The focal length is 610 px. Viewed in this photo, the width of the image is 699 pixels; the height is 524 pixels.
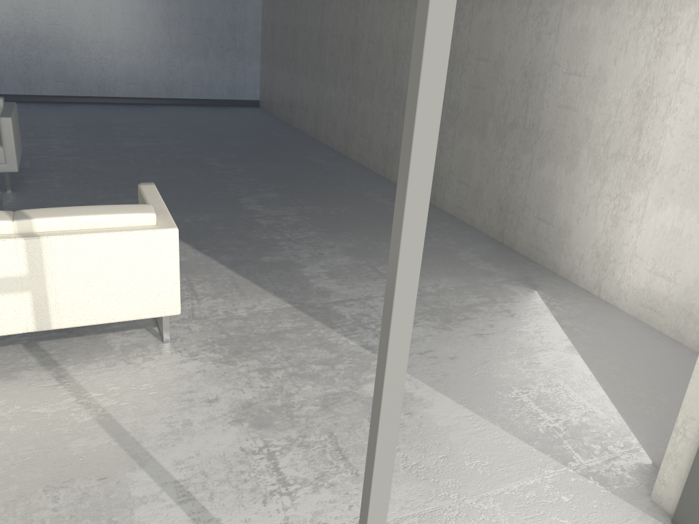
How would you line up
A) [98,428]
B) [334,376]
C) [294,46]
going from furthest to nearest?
[294,46]
[334,376]
[98,428]

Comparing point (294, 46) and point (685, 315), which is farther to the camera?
point (294, 46)

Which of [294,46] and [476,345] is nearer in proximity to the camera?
[476,345]

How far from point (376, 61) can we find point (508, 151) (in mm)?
2358

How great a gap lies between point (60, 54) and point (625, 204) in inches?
324

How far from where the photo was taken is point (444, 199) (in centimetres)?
541

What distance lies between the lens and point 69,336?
293cm

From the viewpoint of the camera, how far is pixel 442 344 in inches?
124

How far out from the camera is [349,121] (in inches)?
278

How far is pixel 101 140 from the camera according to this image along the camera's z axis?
6.91 meters

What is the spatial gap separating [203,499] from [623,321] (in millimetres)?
2661

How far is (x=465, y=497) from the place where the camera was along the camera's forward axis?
2133mm

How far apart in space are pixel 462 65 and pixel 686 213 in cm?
236

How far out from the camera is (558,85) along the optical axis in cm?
404

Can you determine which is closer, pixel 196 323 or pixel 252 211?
pixel 196 323

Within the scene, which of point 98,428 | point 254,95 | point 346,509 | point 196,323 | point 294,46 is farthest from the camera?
point 254,95

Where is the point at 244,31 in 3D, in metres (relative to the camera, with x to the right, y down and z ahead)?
(-1.69, -3.69, 9.71)

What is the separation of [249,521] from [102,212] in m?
1.48

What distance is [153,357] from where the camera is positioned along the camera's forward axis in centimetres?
281

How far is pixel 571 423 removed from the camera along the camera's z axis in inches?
102

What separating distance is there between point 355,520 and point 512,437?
0.81 meters

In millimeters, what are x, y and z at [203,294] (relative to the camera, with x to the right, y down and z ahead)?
(-837, 185, 3461)

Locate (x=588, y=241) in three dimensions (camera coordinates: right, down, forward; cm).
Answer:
(155, -13, 393)
